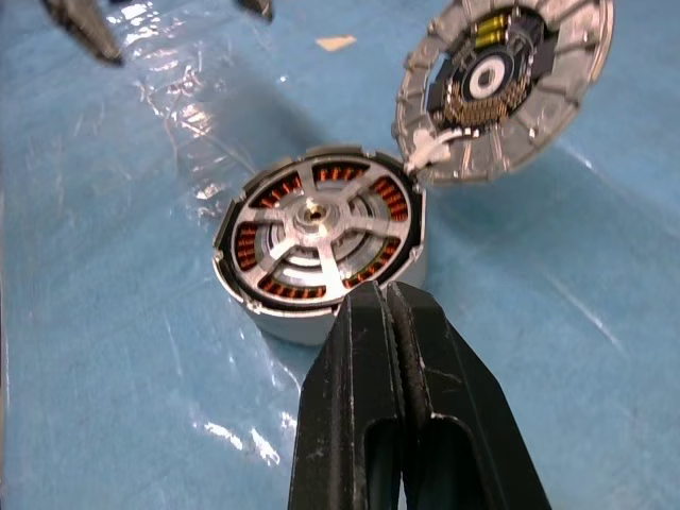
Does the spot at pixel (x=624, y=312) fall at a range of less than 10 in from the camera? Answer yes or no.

yes

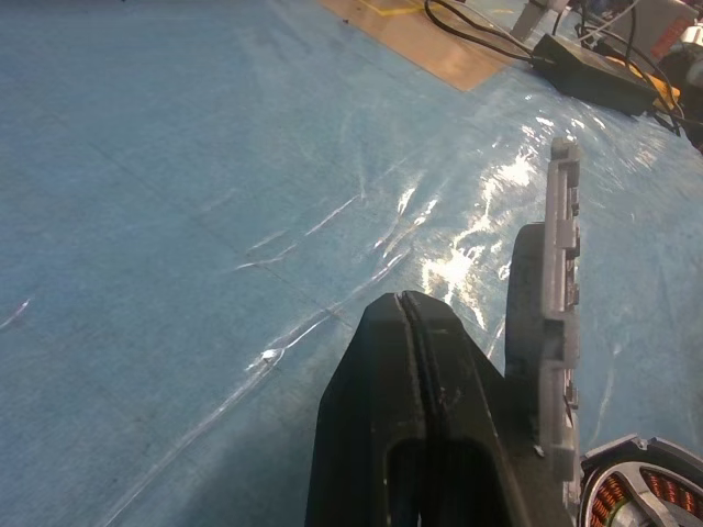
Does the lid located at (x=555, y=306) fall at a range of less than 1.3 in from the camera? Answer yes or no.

no

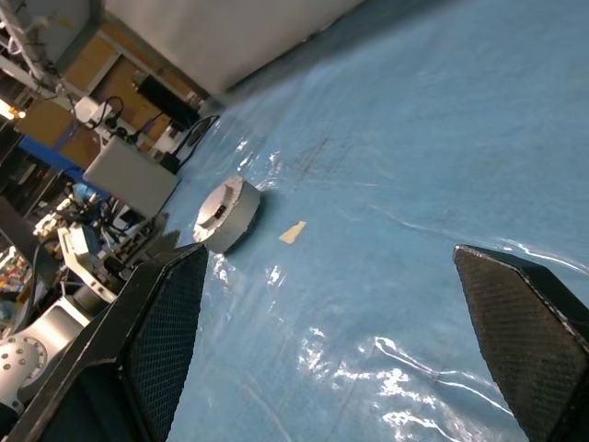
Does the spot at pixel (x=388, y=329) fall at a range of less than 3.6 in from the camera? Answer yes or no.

no

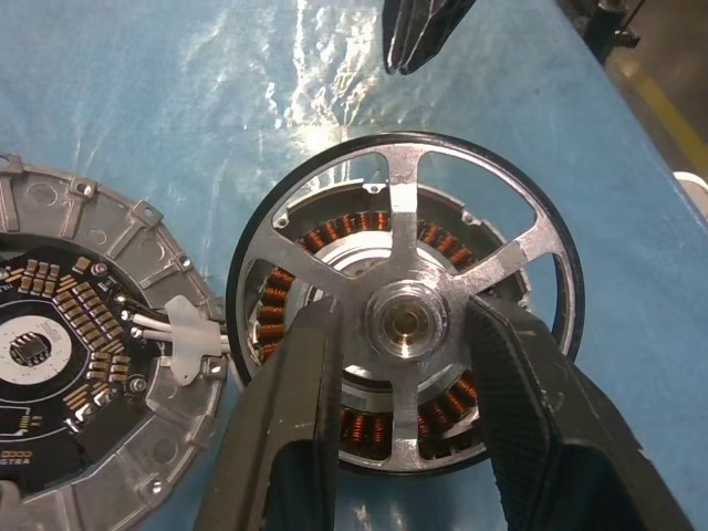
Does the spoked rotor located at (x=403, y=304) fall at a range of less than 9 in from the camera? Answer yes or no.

yes

